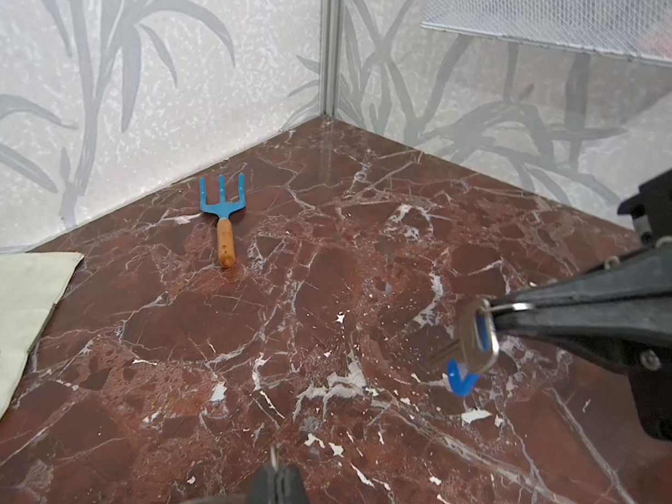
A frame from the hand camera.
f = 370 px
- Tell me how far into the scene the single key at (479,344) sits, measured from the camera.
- About 144 millimetres.
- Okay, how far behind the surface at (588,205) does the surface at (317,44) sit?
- About 148 millimetres.
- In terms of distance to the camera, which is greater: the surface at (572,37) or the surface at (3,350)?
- The surface at (572,37).
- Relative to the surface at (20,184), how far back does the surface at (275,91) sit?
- About 314 millimetres.
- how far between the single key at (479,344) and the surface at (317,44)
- About 821 millimetres.
